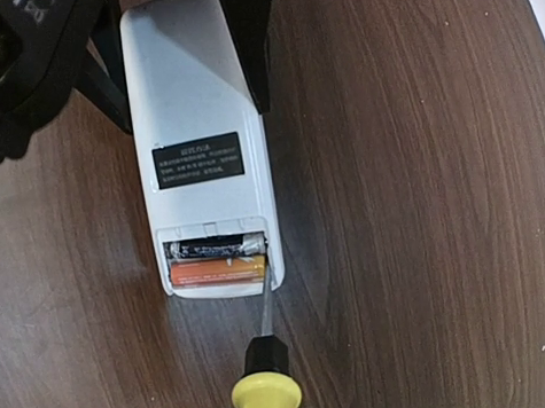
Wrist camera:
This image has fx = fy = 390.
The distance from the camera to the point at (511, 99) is 363 mm.
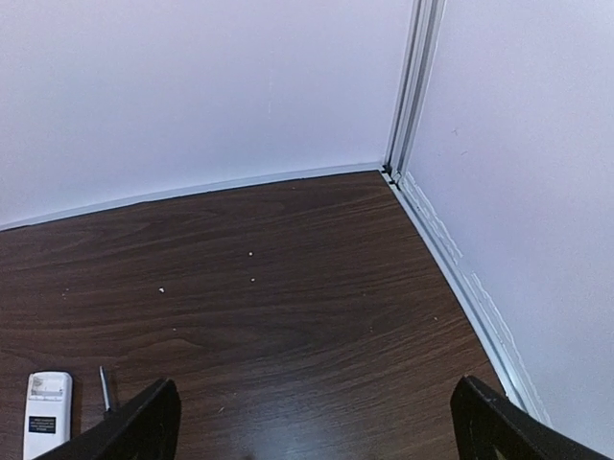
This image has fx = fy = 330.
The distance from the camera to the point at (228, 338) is 304 mm.
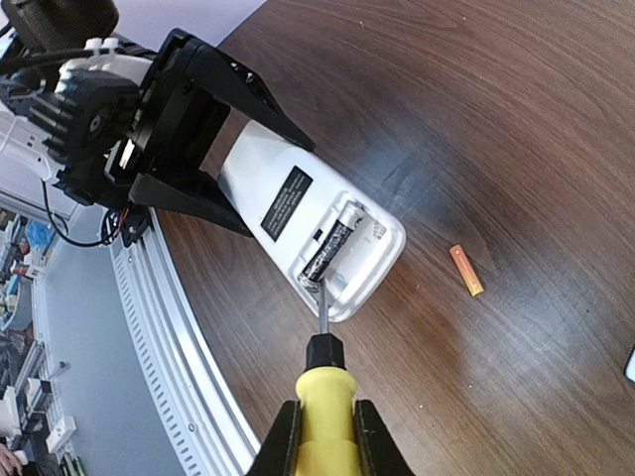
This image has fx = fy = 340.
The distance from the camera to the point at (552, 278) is 219 mm.
